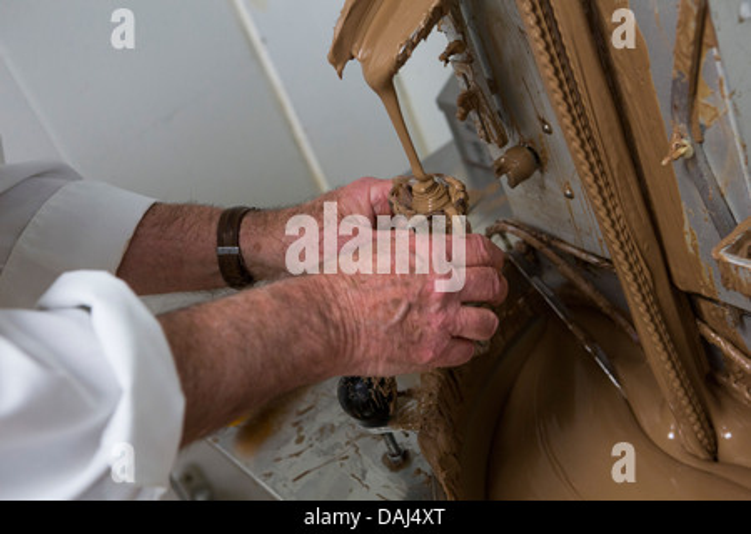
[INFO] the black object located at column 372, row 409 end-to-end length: 3 inches.
